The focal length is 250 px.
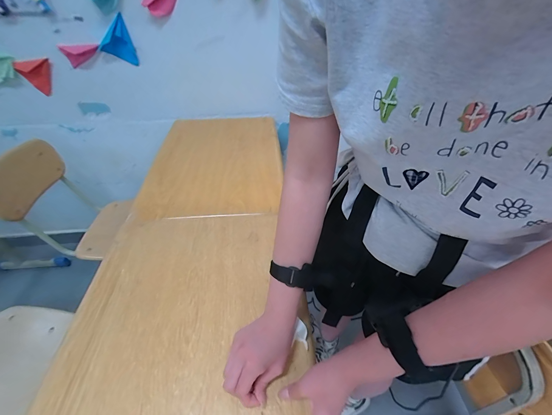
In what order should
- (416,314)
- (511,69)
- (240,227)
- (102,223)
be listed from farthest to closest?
(102,223) → (240,227) → (416,314) → (511,69)

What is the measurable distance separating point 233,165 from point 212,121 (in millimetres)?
370

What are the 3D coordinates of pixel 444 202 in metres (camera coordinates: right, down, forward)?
(0.161, -0.005, 0.241)

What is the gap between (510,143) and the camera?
18.0cm

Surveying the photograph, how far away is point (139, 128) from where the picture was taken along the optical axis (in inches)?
49.11

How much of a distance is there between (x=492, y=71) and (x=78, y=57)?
4.657ft

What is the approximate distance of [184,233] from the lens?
0.587m

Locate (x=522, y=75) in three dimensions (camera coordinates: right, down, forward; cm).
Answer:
(13.2, -7.1, 13.5)

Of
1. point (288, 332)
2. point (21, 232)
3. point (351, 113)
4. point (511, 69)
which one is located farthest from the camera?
point (21, 232)

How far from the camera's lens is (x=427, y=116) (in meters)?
0.183

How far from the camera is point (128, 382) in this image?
0.373m

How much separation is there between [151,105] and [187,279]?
1031 mm

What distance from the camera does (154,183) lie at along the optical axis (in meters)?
0.746

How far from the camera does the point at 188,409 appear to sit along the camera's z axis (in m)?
0.345

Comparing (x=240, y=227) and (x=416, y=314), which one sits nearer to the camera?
(x=416, y=314)

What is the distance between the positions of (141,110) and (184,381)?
1.206 metres

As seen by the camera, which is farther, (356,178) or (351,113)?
(356,178)

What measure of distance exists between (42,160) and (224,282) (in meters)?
1.036

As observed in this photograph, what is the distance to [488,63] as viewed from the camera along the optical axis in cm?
14.8

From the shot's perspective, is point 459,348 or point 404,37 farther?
point 459,348

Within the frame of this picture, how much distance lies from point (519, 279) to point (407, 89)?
0.199 metres

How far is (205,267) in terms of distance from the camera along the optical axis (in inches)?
20.35

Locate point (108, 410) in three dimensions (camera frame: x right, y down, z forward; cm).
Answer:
(-23.2, 28.2, 35.0)
